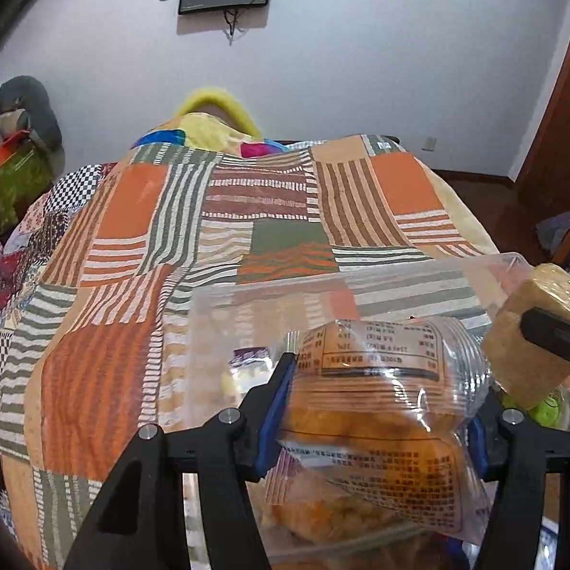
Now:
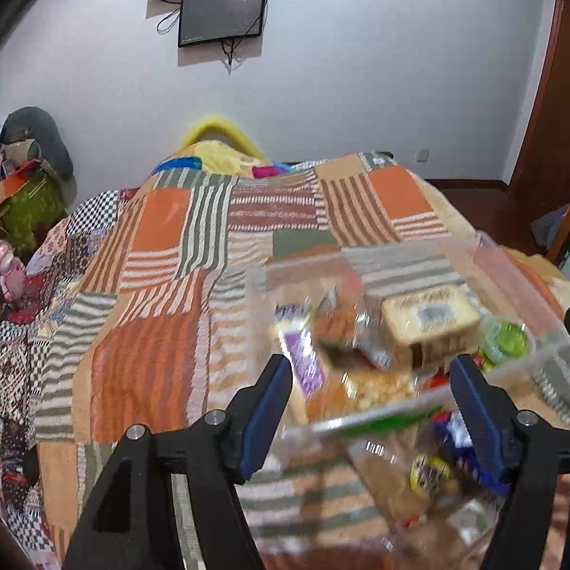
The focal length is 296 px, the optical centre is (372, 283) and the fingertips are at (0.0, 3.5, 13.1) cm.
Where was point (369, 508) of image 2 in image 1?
out of view
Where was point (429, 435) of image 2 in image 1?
[432, 550]
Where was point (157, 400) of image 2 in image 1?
[101, 438]
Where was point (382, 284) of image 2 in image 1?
[382, 309]
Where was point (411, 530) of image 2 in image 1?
out of view
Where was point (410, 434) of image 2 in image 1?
[408, 549]
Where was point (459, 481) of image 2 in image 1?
out of view
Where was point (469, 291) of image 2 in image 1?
[490, 324]
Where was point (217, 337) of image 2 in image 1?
[168, 366]
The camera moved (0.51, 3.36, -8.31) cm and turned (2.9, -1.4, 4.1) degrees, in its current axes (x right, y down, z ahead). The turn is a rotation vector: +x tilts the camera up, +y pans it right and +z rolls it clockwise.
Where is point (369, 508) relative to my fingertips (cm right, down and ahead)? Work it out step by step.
Match in image 1: out of view, so can't triangulate
Depth ~ 16.8 cm
Right of the camera ~ -0.3 cm
Down from the camera ~ 16.2 cm
Offset = (right, down, depth) - fingertips = (-0.3, 16.2, 16.8) - (0.0, 3.5, 13.1) = (-0.3, 12.7, 3.7) cm
Would closing now pinch that exact spot? no
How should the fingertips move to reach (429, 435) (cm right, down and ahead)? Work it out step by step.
Match in image 1: (432, 550)
Lens distortion: too large to triangulate
Depth ~ 18.0 cm
Right of the camera ~ 3.8 cm
Down from the camera ~ 10.3 cm
Offset = (right, down, depth) - fingertips = (3.8, 10.3, 18.0) - (0.0, 3.5, 13.1) = (3.8, 6.8, 4.9) cm
Would closing now pinch that exact spot? no
